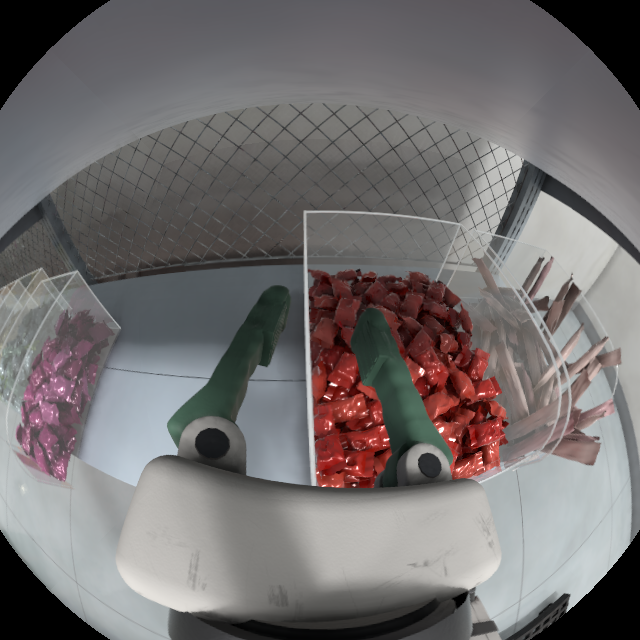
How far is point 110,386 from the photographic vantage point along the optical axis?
0.885ft

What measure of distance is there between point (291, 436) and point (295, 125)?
0.588 meters

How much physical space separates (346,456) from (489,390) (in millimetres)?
180

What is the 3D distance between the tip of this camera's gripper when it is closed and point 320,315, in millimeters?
158

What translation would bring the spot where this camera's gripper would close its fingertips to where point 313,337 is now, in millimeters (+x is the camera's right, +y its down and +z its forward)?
(-9, 20, 125)

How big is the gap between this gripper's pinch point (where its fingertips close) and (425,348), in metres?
0.169

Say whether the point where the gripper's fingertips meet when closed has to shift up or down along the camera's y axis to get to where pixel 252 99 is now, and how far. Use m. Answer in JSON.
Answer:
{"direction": "up", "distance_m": 0.170}

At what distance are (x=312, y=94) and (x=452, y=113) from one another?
9.7 centimetres

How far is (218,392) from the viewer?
0.065 m

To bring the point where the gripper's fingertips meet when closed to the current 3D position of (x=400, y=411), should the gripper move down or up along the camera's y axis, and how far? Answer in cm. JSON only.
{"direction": "down", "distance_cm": 3.6}

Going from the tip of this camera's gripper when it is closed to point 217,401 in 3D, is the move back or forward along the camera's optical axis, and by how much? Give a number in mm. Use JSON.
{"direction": "back", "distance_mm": 74}

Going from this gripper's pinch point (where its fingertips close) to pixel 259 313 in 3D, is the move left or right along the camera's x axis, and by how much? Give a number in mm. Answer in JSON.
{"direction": "left", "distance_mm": 30}

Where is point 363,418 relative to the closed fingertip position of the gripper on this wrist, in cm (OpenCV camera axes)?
(4.4, 10.4, 8.9)

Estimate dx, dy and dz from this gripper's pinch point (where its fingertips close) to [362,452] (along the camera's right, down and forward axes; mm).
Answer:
(38, 122, 49)

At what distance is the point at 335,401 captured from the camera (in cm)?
23.4

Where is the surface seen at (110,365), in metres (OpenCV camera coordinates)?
(-0.385, 0.084, 0.294)

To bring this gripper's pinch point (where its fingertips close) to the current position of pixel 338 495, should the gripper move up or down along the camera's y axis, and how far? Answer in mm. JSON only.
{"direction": "down", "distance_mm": 36}

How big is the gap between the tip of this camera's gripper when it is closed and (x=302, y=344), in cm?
21.1

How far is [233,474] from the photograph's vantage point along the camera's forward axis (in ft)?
0.121

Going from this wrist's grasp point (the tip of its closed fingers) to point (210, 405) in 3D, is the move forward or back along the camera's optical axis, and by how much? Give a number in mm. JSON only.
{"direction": "back", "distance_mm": 76}
